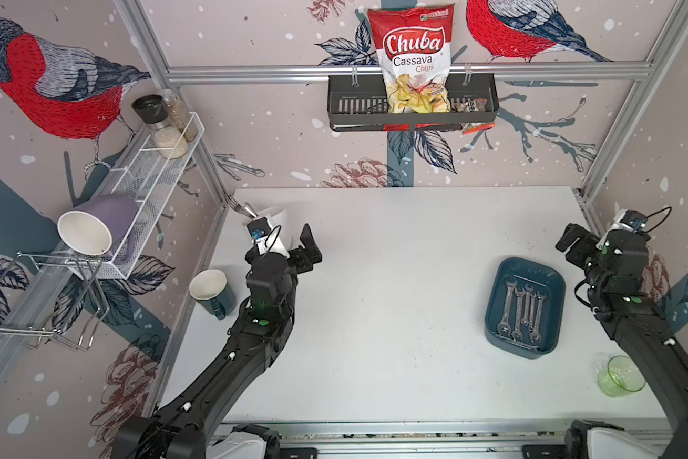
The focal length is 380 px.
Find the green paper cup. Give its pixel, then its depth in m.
(209, 287), 0.934 m
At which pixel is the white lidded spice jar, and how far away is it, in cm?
(171, 142), 84.3 cm
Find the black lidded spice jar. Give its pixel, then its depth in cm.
(152, 108), 79.8 cm
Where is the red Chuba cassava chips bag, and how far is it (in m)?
(413, 44), 0.816 m
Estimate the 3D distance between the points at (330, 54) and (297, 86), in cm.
13.1
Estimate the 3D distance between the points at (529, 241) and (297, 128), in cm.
75.2
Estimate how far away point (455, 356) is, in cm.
89.5
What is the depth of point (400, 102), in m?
0.881
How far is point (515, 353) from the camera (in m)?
0.891
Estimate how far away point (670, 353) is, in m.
0.507
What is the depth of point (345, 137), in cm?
114.3
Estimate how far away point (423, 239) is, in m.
1.126
